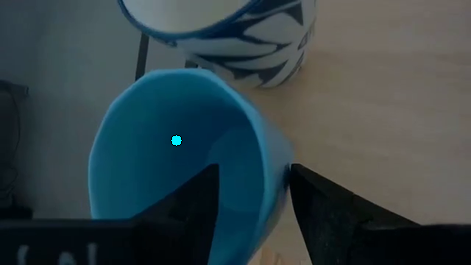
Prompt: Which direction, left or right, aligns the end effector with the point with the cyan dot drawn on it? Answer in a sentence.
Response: In this image, the point with the cyan dot drawn on it sits on the gripper's left.

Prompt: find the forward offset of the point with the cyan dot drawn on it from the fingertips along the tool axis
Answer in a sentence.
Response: Depth-wise, along the approach, the point with the cyan dot drawn on it lies in front of the fingers by 26 mm.

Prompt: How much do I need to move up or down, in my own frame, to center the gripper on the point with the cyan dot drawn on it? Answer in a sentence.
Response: The gripper-frame vertical offset from the gripper line to the point with the cyan dot drawn on it comes out to 8 mm up.

